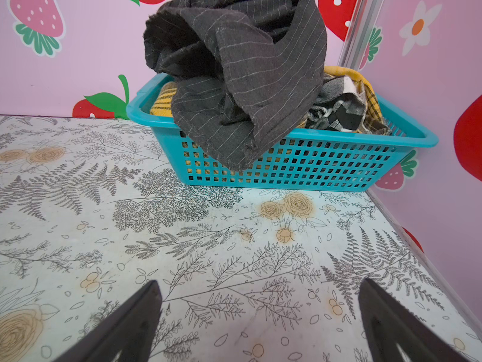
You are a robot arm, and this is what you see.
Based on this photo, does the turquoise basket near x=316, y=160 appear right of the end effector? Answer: yes
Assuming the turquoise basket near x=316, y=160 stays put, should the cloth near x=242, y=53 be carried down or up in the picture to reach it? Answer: down
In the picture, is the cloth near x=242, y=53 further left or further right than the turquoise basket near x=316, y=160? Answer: left
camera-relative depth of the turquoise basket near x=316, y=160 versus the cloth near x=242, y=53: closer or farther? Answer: farther
